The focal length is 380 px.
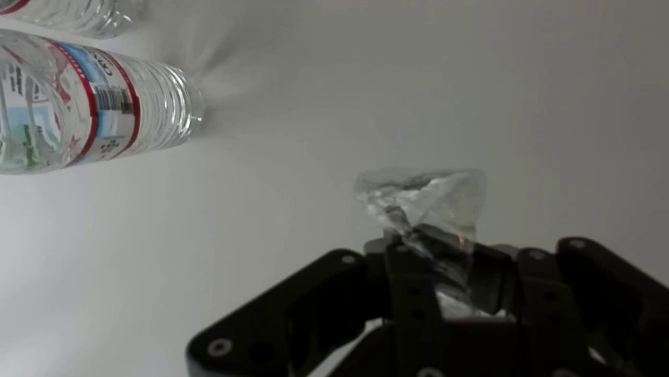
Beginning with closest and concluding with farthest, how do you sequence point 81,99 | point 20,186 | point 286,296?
point 286,296 → point 81,99 → point 20,186

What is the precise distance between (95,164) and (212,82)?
0.128 m

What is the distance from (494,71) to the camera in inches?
11.37

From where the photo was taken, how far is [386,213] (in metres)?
0.158

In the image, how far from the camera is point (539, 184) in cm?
30.2

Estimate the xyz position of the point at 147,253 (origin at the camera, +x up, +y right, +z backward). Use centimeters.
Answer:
(-5.6, -16.9, -34.4)

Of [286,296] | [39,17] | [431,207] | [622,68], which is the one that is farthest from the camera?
[622,68]

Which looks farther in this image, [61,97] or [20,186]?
[20,186]

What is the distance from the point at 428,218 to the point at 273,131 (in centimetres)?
19.2

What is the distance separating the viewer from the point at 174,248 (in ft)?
1.117

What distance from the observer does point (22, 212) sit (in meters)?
0.347

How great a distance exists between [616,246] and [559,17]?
18.3cm

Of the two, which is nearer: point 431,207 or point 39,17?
point 431,207

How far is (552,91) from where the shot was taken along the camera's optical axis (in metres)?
0.287

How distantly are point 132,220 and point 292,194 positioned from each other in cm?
14.5

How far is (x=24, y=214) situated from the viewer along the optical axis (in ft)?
1.140

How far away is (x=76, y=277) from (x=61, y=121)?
244 mm

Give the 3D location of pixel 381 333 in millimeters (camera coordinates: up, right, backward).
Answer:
(-34, 11, -92)

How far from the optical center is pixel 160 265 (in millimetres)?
345

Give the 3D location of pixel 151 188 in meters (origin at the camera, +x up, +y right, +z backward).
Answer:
(0.002, -0.158, -0.331)

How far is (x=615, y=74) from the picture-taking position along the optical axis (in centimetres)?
28.0

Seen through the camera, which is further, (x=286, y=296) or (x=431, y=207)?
(x=431, y=207)

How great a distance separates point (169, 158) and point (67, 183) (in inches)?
3.84
